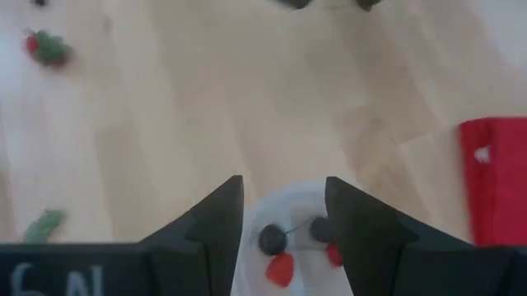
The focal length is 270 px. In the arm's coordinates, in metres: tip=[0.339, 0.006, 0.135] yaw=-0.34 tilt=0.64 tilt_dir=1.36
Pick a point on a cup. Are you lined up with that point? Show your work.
Cup: at (288, 222)
Where the gripper would land if lowered straight down: (290, 209)
Offset right in the image ≈ -0.002 m
Offset up in the image ≈ -0.011 m
Image right, in the arm's axes = (cos(yaw), sin(yaw)) = (cos(-0.34), sin(-0.34)) = (0.943, -0.333)
Image up, in the arm's axes = (-sin(yaw), cos(yaw)) = (0.333, 0.943)
Move = offset right × image right + offset up × image up = -0.002 × (0.943, -0.333) + (-0.011) × (0.333, 0.943) = (-0.006, -0.010) m
Target = tip + move = (0.339, 0.006) + (-0.006, -0.010) = (0.333, -0.004) m
Length of the move = √((-0.006)² + (-0.010)²) = 0.012 m
Lined up (within 0.02 m)? 0.012 < 0.02, so yes
